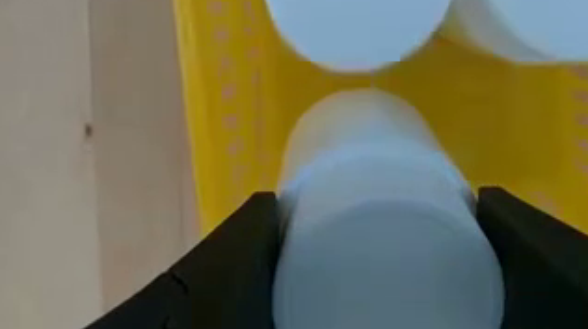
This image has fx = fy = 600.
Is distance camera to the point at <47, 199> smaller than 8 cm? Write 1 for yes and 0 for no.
0
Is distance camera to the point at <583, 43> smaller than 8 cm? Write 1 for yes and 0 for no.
0
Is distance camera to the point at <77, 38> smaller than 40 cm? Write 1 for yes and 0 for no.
1
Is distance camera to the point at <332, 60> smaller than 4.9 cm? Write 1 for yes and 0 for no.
0
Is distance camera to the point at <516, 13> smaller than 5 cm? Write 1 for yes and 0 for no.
0
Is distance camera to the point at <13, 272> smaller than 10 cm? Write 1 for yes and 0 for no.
0
